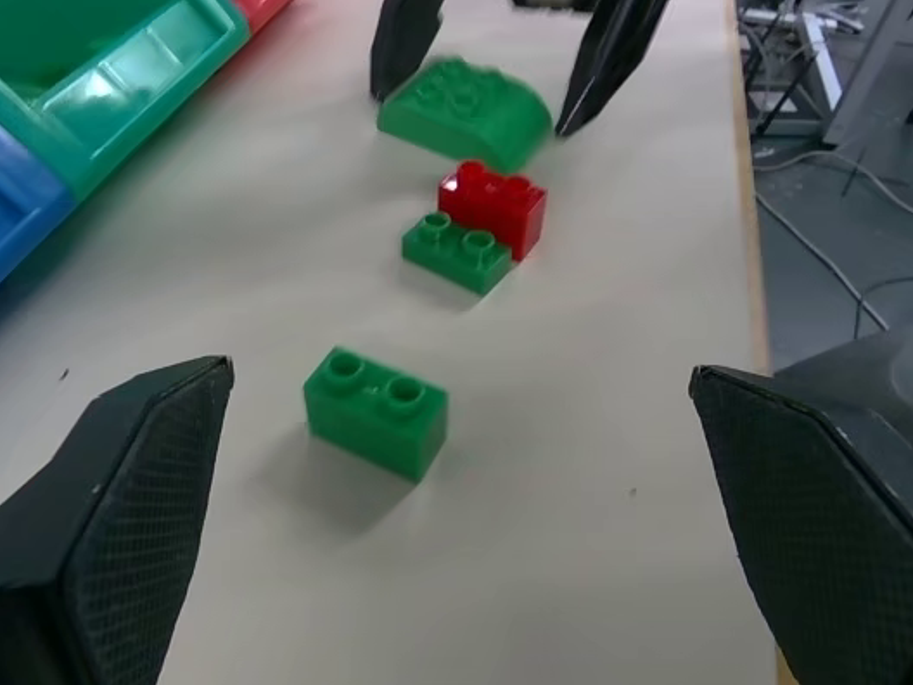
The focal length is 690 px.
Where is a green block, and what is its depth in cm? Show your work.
Position in the image: (377, 412)
Endpoints: (308, 379), (441, 442)
Size in pixels = sqrt((441 - 308)**2 + (442 - 379)**2) = 147 px
Real size ~ 3.6 cm
Depth = focal length * real size / size in pixels = 690 * 3.6 / 147 = 16.9 cm
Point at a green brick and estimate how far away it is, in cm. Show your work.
Position in the image: (467, 256)
Endpoints: (412, 229), (506, 274)
Size in pixels = sqrt((506 - 412)**2 + (274 - 229)**2) = 104 px
Real size ~ 3.4 cm
Depth = focal length * real size / size in pixels = 690 * 3.4 / 104 = 22.6 cm
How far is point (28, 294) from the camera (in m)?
0.22
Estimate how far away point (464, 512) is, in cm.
16.5
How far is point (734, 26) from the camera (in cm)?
34.3
